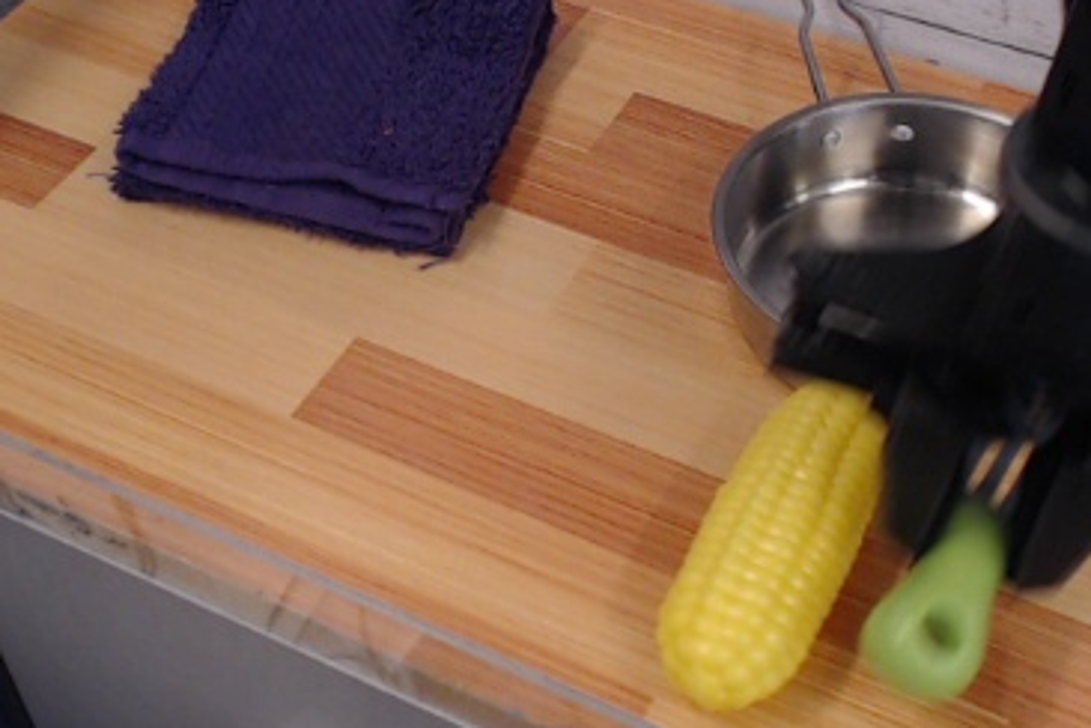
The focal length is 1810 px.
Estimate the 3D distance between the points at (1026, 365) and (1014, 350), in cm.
0.4
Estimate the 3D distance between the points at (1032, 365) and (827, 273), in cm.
4.2
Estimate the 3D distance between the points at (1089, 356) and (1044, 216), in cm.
4.0
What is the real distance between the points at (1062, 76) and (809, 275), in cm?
7.0
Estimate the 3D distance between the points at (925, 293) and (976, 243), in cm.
1.8
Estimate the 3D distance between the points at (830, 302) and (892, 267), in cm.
1.5
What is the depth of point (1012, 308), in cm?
32.6
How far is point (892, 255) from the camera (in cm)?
35.3
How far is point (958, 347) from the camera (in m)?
0.34
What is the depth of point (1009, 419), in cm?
35.6
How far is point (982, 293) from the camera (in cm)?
34.8
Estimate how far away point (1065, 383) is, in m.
0.34
